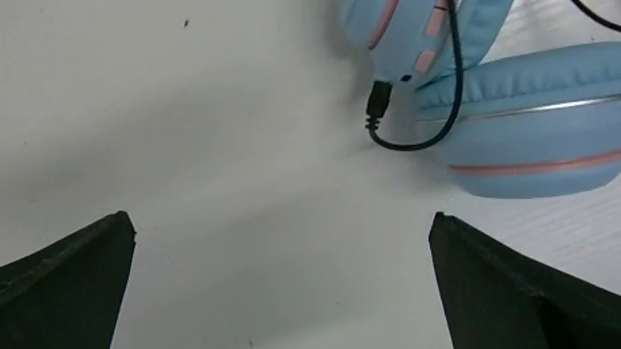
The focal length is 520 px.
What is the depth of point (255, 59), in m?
0.250
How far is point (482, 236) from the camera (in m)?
0.120
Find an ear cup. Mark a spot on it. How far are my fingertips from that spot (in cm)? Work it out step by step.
Where the fingertips would meet: at (279, 226), depth ≈ 14.9 cm
Ear cup: at (491, 137), depth ≈ 18.8 cm
Forward = object depth − fingertip depth = 18.8 − 14.9 = 3.9 cm
Right of the fingertips ≈ 7.5 cm
Down from the fingertips ≈ -2.7 cm
Straight-line distance = √(forward² + right² + down²) = √(3.9² + 7.5² + (-2.7)²) = 8.9 cm
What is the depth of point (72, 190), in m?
0.261
